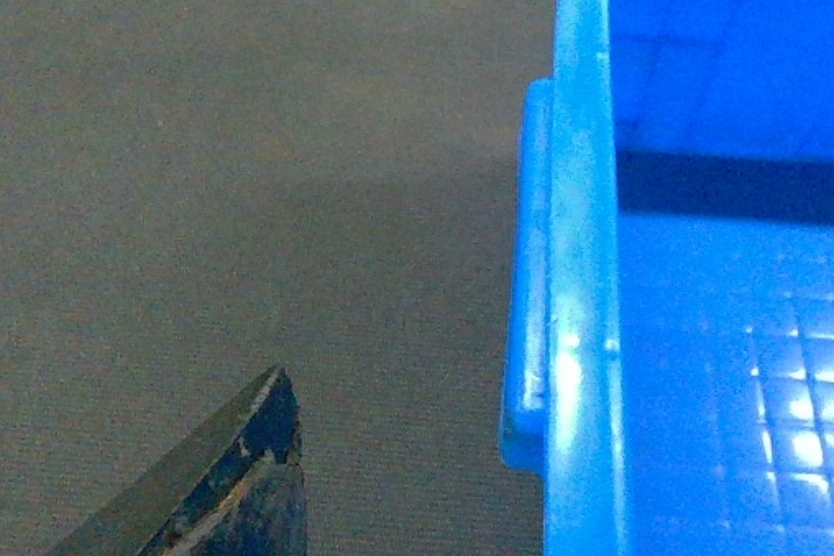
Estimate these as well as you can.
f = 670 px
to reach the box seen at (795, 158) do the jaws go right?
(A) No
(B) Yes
(B) Yes
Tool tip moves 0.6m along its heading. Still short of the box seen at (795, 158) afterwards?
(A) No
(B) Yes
(A) No
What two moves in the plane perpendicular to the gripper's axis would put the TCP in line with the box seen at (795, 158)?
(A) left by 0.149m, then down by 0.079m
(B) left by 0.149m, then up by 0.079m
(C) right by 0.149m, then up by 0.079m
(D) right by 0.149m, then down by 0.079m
(D) right by 0.149m, then down by 0.079m
